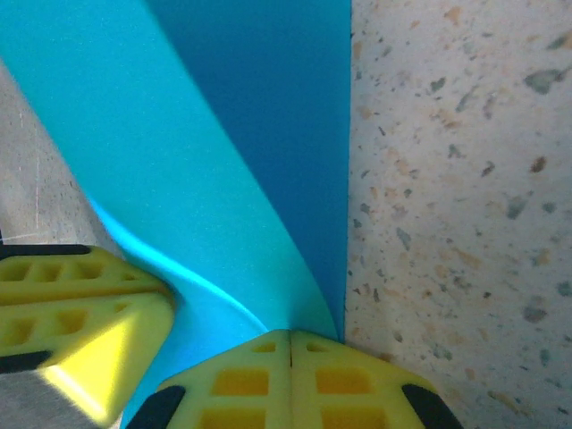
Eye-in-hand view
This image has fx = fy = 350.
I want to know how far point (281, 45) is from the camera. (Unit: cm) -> 7.1 centimeters
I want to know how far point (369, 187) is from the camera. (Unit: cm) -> 7.1 centimeters
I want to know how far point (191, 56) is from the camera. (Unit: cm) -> 8.1 centimeters
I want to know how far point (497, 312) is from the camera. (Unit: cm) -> 5.8 centimeters
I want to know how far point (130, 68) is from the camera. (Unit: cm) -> 9.0 centimeters
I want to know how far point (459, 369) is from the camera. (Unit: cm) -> 6.4 centimeters
